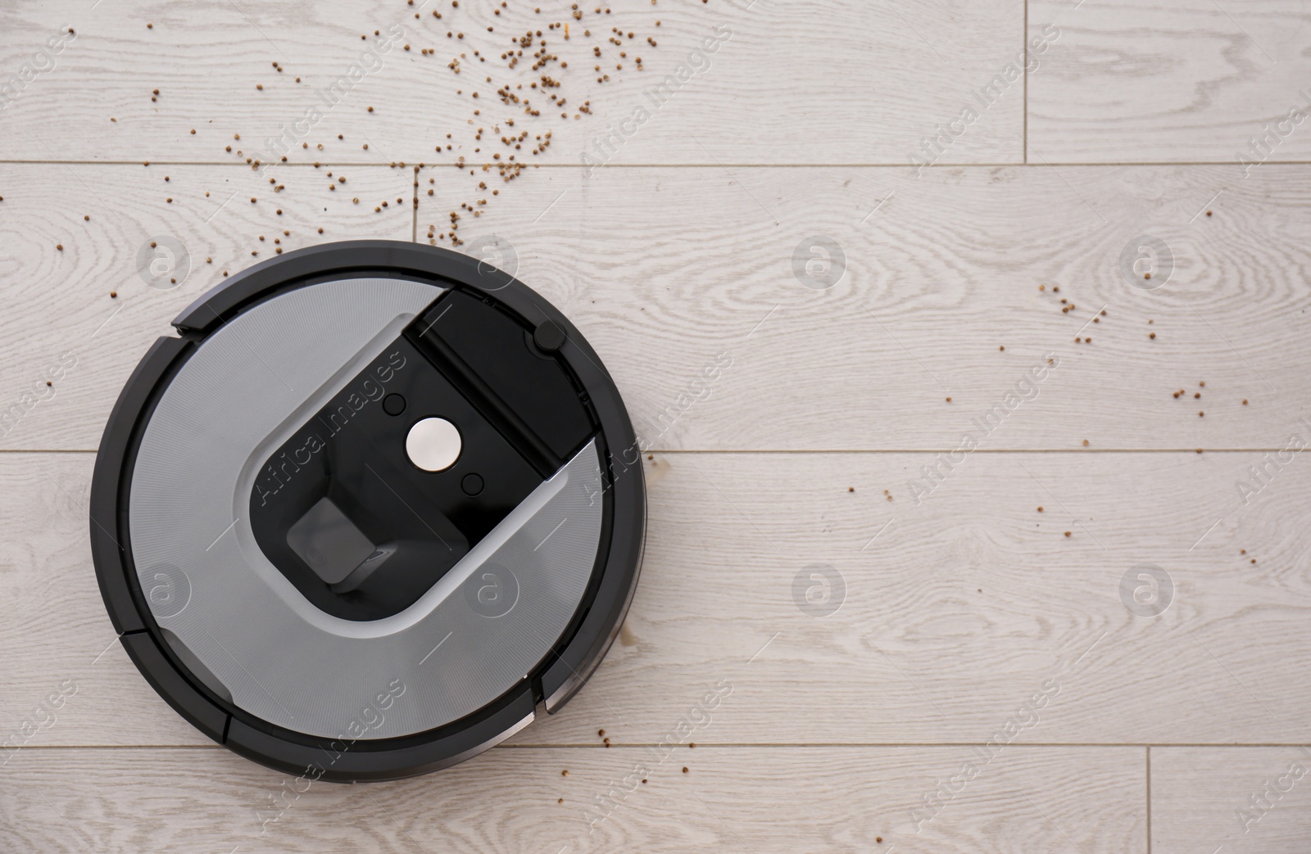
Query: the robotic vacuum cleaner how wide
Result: That'd be about 35.0 cm.
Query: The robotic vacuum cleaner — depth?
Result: Estimated at 65.8 cm.
